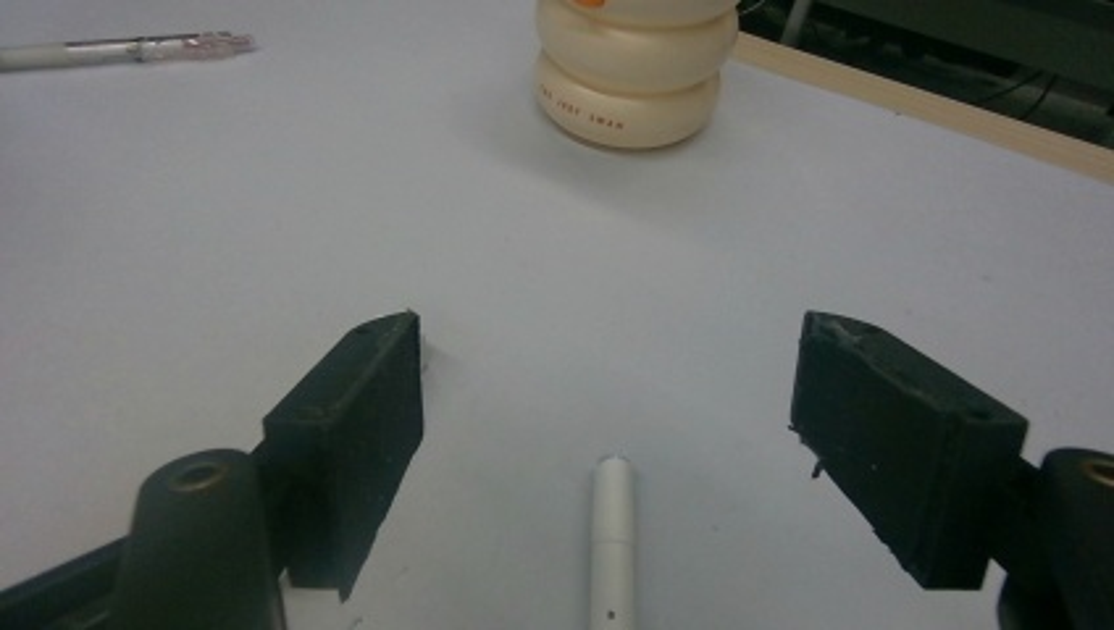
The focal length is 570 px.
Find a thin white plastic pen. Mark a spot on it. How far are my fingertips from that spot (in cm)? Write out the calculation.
Where the fingertips would meet: at (601, 347), depth: about 11.2 cm
Thin white plastic pen: at (610, 544), depth: about 16.8 cm
Forward = object depth - fingertip depth = 16.8 - 11.2 = 5.6 cm
Right of the fingertips: about 0.7 cm
Down from the fingertips: about 6.2 cm
Distance = sqrt(forward^2 + right^2 + down^2) = sqrt(5.6^2 + 0.7^2 + 6.2^2) = 8.4 cm
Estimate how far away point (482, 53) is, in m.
0.37
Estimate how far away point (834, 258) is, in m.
0.26
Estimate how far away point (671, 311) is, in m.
0.24
